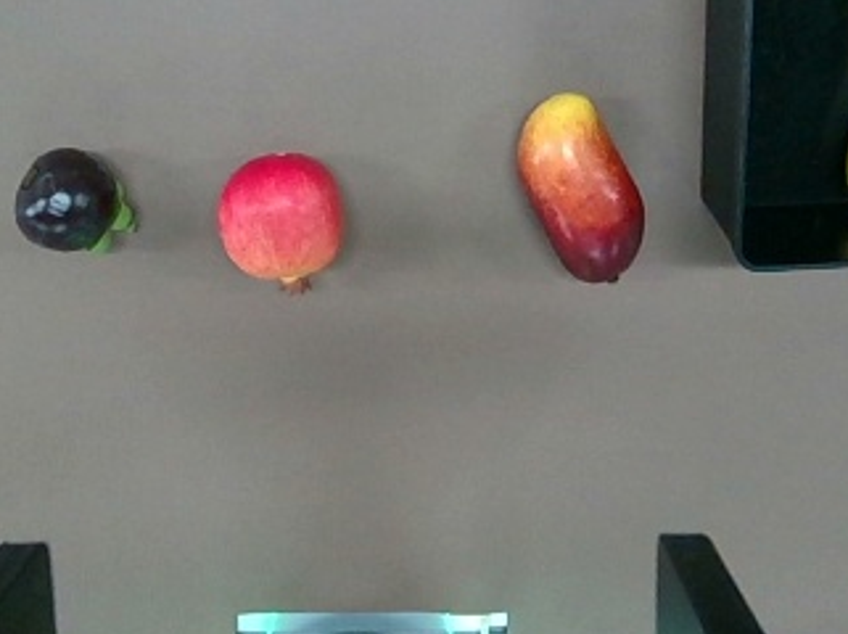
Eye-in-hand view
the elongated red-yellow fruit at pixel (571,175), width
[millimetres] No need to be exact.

63

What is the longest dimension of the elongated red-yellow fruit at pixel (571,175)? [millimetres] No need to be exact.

114

